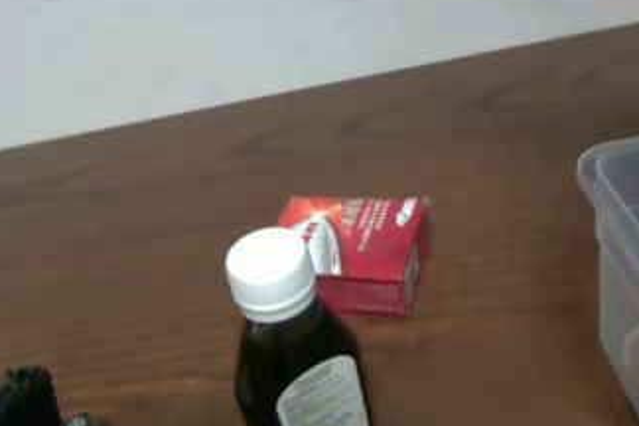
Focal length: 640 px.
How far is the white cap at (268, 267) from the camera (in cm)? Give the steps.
Real size ≈ 3.3 cm
Opposite edges: (256, 231), (285, 319)
Size in the image = sqrt((285 - 256)^2 + (319 - 231)^2) = 93 px
Distance from the camera = focal length * real size / size in the image = 640 * 3.3 / 93 = 22.7 cm
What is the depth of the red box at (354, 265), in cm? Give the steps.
Real size ≈ 6.7 cm
Opposite edges: (354, 198), (354, 312)
Size in the image = 312 - 198 = 114 px
Distance from the camera = focal length * real size / size in the image = 640 * 6.7 / 114 = 37.6 cm
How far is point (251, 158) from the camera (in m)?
0.51
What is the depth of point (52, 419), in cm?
9.5
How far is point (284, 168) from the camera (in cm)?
49.3
